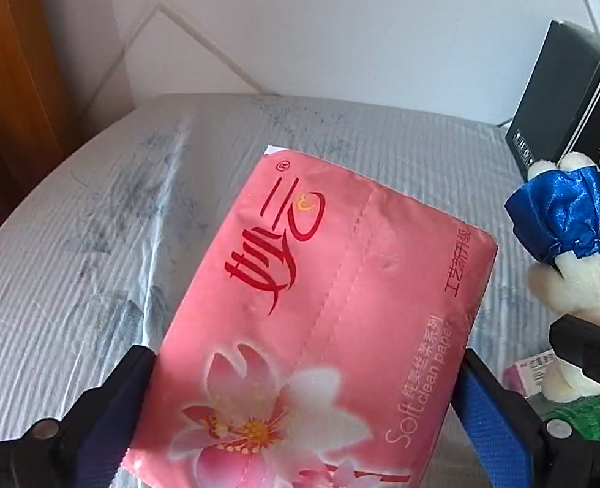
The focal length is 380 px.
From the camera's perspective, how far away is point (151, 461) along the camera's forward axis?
84mm

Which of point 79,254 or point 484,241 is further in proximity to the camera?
point 79,254

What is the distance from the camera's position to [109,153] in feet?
1.27

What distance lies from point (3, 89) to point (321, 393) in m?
0.49

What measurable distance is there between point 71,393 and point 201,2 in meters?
0.42

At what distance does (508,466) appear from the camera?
0.219ft

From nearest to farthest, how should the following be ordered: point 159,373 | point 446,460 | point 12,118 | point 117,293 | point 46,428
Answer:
point 46,428
point 159,373
point 446,460
point 117,293
point 12,118

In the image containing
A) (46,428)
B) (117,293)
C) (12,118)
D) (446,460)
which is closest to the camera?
(46,428)

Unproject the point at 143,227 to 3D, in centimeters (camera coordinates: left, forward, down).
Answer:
(14.3, 32.4, -1.5)

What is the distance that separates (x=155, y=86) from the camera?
45.9 centimetres

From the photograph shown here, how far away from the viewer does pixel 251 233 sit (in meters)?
0.11

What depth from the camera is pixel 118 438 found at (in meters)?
0.08

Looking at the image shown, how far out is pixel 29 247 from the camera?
11.86 inches

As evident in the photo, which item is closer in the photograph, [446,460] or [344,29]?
[446,460]

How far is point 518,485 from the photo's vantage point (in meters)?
0.06

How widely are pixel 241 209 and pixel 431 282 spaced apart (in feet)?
0.20

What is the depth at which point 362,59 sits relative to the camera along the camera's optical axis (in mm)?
413

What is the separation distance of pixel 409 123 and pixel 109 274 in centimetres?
37.8

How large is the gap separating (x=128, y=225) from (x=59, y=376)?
0.15 metres

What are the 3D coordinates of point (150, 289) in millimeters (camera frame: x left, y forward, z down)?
(112, 266, 34)

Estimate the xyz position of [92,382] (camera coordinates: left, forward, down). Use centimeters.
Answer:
(15.1, 23.1, 10.0)

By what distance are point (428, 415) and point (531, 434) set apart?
3.0cm

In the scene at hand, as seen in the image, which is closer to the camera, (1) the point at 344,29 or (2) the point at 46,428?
(2) the point at 46,428
